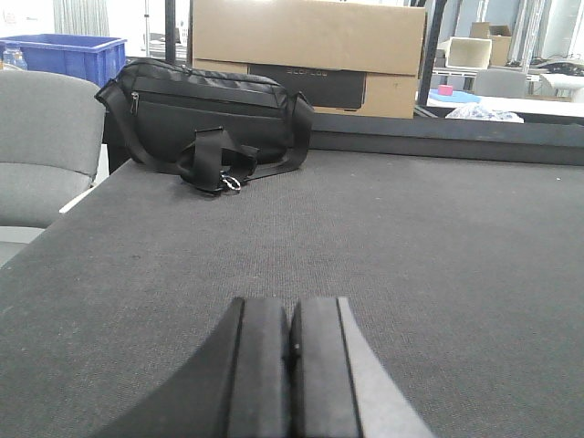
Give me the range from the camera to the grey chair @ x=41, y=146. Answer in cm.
The camera is 110.5 centimetres from the grey chair @ x=41, y=146.
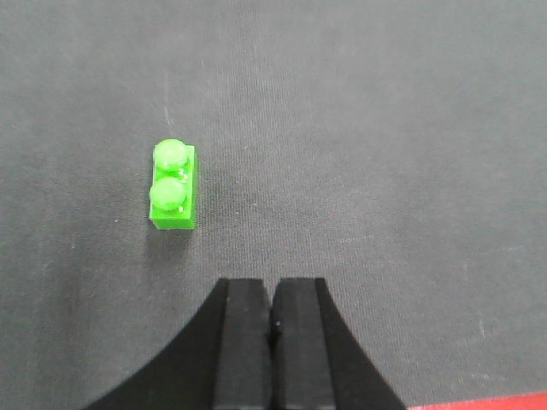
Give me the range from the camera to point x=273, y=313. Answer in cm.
The camera is 9.9 centimetres from point x=273, y=313.
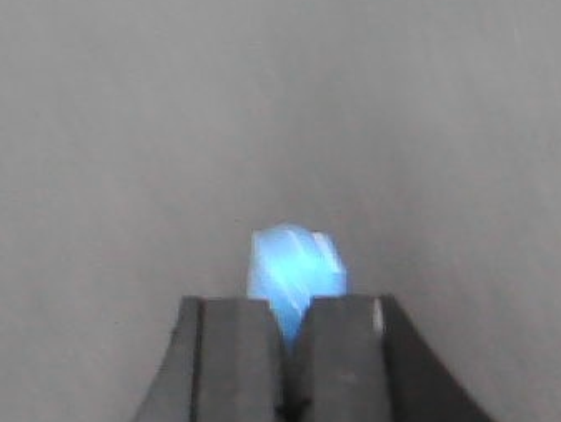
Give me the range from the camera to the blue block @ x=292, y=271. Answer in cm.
The camera is 14.5 centimetres from the blue block @ x=292, y=271.
